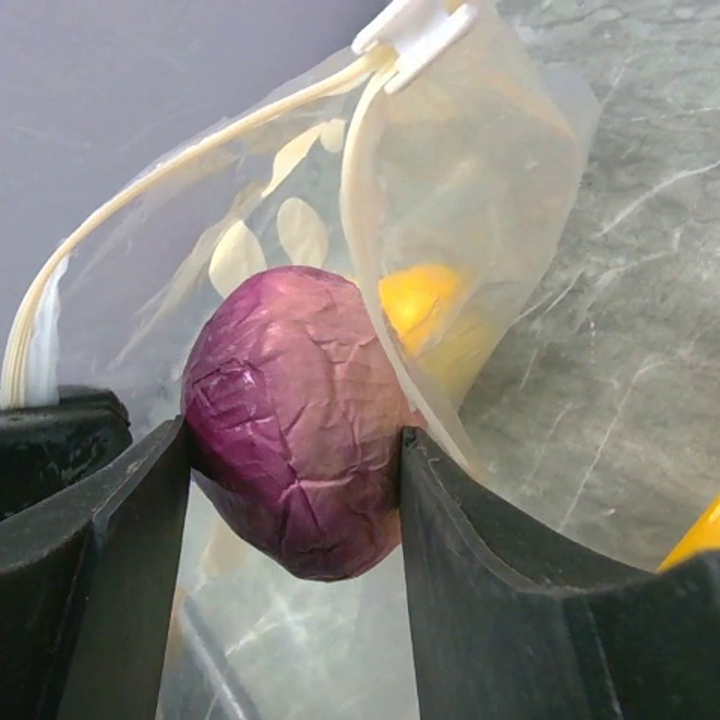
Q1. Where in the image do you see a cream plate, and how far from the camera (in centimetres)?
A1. no cream plate in this image

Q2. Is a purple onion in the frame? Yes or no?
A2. yes

